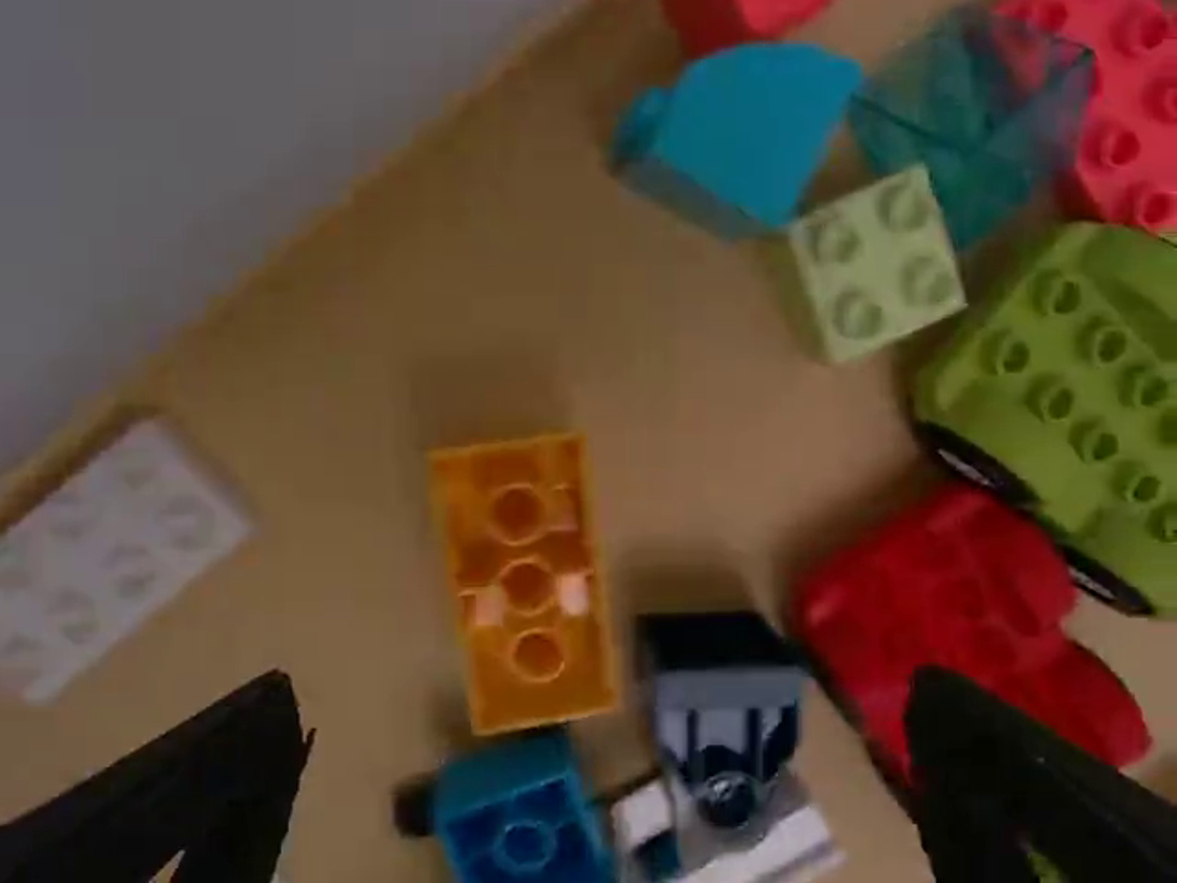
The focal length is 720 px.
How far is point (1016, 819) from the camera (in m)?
0.07
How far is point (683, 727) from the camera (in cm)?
15.4
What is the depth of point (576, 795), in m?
0.16
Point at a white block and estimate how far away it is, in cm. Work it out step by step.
Position in the image: (111, 554)
Opposite edges: (43, 502), (141, 621)
Apparent size = √((141 - 43)² + (621 - 502)²) = 154 px
True size ≈ 3.3 cm
Distance from the camera = focal length · true size / apparent size = 720 · 3.3 / 154 = 15.4 cm
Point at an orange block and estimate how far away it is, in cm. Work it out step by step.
Position in the image: (528, 580)
Opposite edges: (454, 594), (601, 568)
Apparent size = √((601 - 454)² + (594 - 568)²) = 149 px
True size ≈ 3.1 cm
Distance from the camera = focal length · true size / apparent size = 720 · 3.1 / 149 = 15.0 cm
